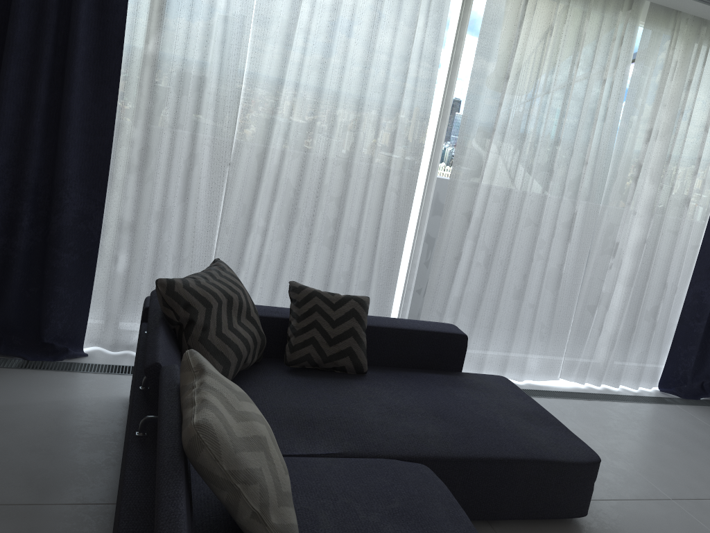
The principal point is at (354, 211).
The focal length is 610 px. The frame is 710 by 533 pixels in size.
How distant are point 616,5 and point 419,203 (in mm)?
1714

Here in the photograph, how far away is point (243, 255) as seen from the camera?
11.2ft

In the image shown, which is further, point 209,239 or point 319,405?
point 209,239

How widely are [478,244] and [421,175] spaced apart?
1.88 feet

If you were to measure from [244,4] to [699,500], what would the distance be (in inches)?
132

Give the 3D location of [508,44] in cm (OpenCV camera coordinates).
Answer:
(90, -98, 360)

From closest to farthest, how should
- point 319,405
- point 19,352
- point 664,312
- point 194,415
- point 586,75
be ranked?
1. point 194,415
2. point 319,405
3. point 19,352
4. point 586,75
5. point 664,312

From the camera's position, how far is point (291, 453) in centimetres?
211

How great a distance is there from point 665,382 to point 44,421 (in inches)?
161

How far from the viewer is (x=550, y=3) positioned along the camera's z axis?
3.64 m

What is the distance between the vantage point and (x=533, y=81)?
3693 millimetres

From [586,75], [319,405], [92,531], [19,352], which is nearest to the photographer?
[92,531]

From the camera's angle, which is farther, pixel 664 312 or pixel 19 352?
pixel 664 312

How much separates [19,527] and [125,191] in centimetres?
172

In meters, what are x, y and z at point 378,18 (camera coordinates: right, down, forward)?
(0.13, -1.07, 3.39)

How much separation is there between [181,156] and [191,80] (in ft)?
1.34

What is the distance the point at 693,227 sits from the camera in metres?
4.33

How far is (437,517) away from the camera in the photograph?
189cm

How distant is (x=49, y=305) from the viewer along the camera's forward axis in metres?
3.12

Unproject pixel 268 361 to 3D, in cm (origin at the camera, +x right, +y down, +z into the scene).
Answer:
(-40, 70, 286)

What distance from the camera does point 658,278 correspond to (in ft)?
14.0

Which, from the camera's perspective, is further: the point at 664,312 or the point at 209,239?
the point at 664,312

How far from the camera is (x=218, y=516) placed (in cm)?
169
